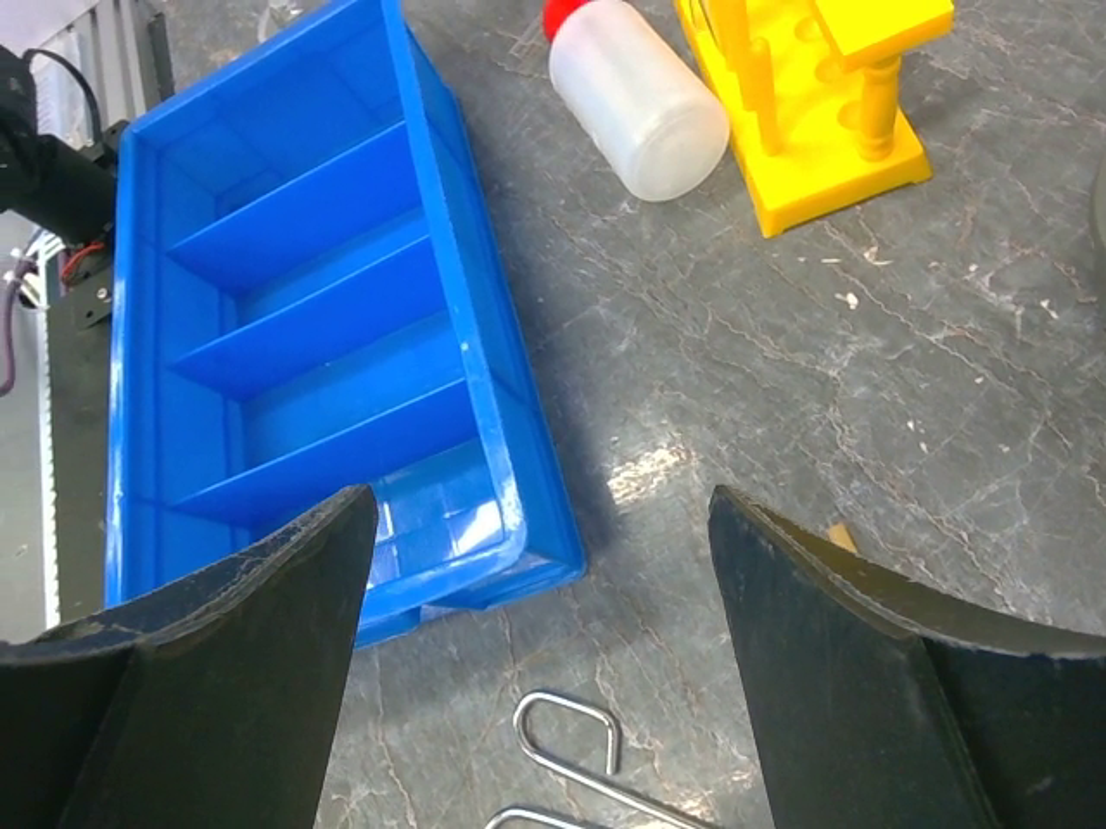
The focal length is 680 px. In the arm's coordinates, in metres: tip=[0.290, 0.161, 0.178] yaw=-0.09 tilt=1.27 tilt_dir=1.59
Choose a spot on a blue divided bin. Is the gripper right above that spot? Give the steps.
Blue divided bin: pixel (317, 341)
Going straight down, the gripper lands at: (666, 600)
Offset right in the picture ~ -0.181 m
Offset up in the picture ~ 0.146 m
Picture right, in the arm's axes = (cos(yaw), sin(yaw)) = (cos(-0.09), sin(-0.09)) = (0.996, -0.090)
Picture up, in the arm's axes = (-sin(yaw), cos(yaw)) = (0.090, 0.996)
Move = offset right * picture right + offset up * picture up = -0.181 * (0.996, -0.090) + 0.146 * (0.090, 0.996) = (-0.167, 0.162) m
Target = tip + move = (0.290, 0.161) + (-0.167, 0.162) = (0.123, 0.323) m
Distance to move = sqrt((-0.167)**2 + 0.162**2) = 0.233 m
Lined up (within 0.02 m)? 0.233 >= 0.02, so no
